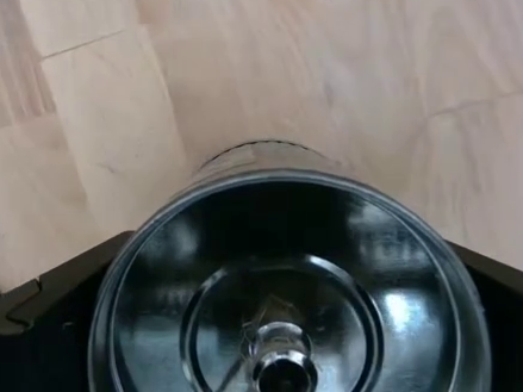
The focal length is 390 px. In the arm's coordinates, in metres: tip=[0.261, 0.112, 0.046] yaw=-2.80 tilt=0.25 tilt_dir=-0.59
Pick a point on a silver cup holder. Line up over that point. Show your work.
Silver cup holder: pixel (289, 285)
Where the gripper would land: (269, 245)
Offset right in the image: about 0.005 m
Offset up in the image: about 0.005 m (as if seen from straight overhead; perspective puts the point's pixel below the landing spot)
Image right, in the arm's axes = (cos(yaw), sin(yaw)) = (cos(-2.80), sin(-2.80)) = (-0.942, -0.335)
Image up, in the arm's axes = (-sin(yaw), cos(yaw)) = (0.335, -0.942)
Move = offset right * image right + offset up * image up = 0.005 * (-0.942, -0.335) + 0.005 * (0.335, -0.942) = (-0.003, -0.006) m
Goal = tip + move = (0.261, 0.112) + (-0.003, -0.006) = (0.258, 0.106) m
Distance to move = sqrt((-0.003)^2 + (-0.006)^2) = 0.007 m
Already lined up (within 0.02 m)? 0.007 < 0.02, so yes
